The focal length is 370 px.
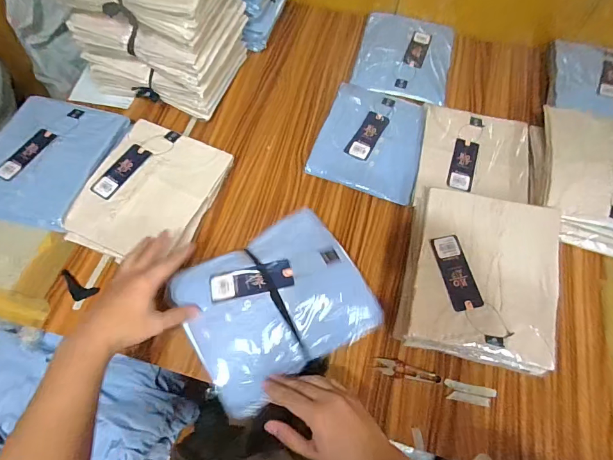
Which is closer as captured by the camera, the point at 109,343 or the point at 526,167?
the point at 109,343

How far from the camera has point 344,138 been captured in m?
0.733

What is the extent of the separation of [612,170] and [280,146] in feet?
1.916

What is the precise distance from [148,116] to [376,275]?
0.573 m

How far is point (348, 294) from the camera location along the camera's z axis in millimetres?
536

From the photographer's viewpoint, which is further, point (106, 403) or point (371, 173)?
point (106, 403)

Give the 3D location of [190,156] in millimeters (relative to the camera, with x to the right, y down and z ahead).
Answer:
(-217, -137, 689)

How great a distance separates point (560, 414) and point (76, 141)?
0.932m

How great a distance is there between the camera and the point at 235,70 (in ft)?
2.675

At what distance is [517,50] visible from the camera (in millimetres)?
869

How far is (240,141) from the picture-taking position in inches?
29.64

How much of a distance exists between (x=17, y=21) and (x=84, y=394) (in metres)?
1.461

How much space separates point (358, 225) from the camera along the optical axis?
2.230 feet

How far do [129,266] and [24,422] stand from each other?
0.202 m

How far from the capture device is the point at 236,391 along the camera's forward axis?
1.613 ft

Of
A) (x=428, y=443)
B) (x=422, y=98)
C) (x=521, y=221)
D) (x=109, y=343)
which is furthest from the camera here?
(x=422, y=98)

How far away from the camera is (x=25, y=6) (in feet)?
4.017

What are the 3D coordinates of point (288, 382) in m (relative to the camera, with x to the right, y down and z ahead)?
(-0.024, 0.198, 0.471)

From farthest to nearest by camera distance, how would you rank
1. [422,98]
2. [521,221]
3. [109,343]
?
[422,98] > [521,221] > [109,343]

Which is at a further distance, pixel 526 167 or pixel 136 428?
pixel 136 428

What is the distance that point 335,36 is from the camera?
0.884 meters

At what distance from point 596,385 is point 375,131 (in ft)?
1.851

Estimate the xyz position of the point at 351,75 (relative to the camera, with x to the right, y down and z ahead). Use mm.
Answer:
(99, -337, 816)
